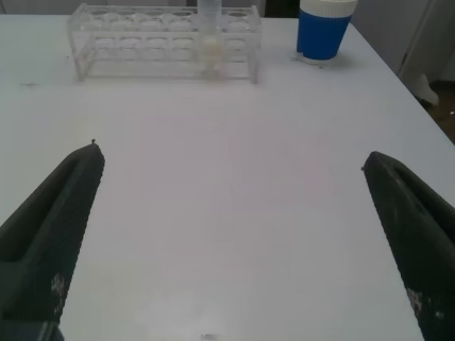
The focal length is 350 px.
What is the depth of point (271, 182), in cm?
31.7
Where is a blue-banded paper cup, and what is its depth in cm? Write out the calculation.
Pixel: (329, 0)
Opposite edges: (298, 22), (347, 26)
Size in pixels = sqrt((347 - 298)**2 + (26 - 22)**2) = 49 px
True size ~ 6.4 cm
Distance = focal length * true size / size in pixels = 350 * 6.4 / 49 = 45.7 cm
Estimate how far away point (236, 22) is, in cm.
44.6
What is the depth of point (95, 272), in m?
0.248
